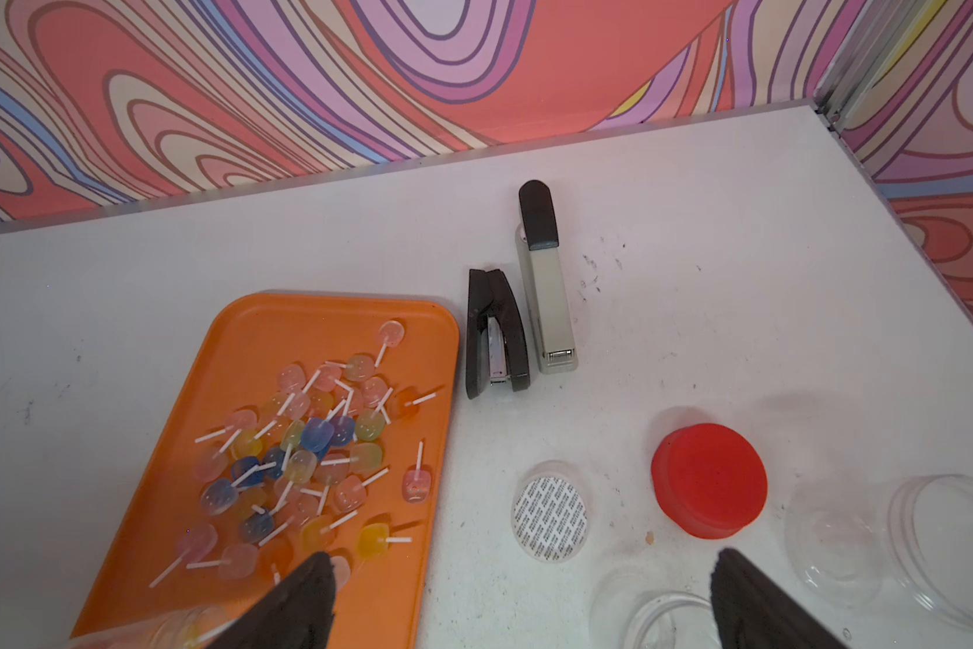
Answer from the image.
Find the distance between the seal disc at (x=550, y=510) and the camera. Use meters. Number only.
0.282
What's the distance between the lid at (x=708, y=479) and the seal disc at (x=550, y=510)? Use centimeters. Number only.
10.9
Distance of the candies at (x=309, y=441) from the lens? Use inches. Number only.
11.6
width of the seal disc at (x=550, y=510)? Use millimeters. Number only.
52
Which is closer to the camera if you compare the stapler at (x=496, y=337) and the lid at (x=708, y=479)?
lid
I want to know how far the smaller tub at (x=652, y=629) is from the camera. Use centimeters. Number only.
25.2
